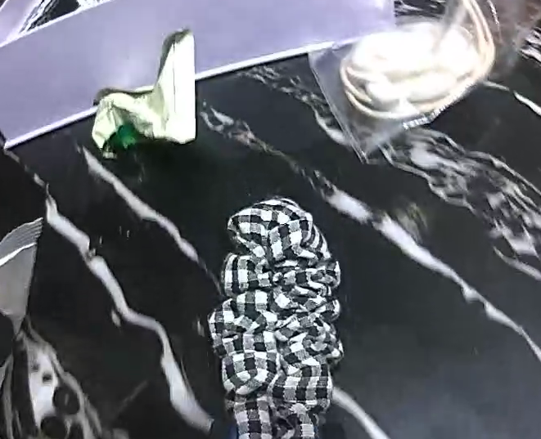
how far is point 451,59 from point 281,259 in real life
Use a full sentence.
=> The estimated distance from point 451,59 to point 281,259 is 11.7 centimeters.
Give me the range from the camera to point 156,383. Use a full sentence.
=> Point 156,383 appears at a camera distance of 14.5 centimeters.
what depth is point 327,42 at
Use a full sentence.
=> Seen from the camera, point 327,42 lies at a depth of 24.7 centimeters.
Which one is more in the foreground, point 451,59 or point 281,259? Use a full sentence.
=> Of point 451,59 and point 281,259, the camera is closer to point 281,259.
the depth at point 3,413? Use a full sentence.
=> The scene depth at point 3,413 is 14.7 centimeters.
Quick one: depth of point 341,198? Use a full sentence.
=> The distance from the camera to point 341,198 comes out to 17.9 centimeters.
